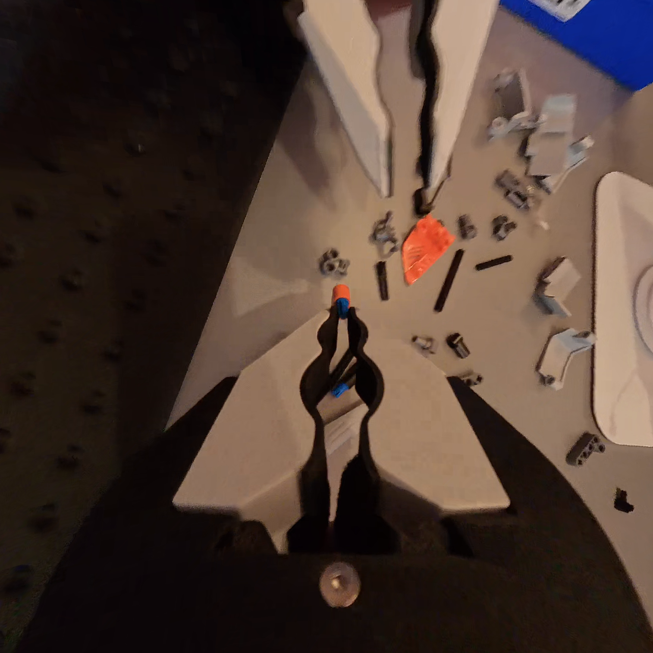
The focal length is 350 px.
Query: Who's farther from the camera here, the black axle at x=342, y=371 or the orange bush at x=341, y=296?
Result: Checking the black axle at x=342, y=371 against the orange bush at x=341, y=296, the farther from the camera turns out to be the black axle.
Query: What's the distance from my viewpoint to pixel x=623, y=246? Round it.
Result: The estimated depth of pixel x=623, y=246 from the camera is 11 inches.
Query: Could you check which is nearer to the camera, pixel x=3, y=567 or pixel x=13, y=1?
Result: Of pixel x=3, y=567 and pixel x=13, y=1, nearest the camera position is pixel x=3, y=567.
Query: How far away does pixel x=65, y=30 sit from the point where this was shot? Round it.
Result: From where the picture was taken, pixel x=65, y=30 is about 6 inches away.
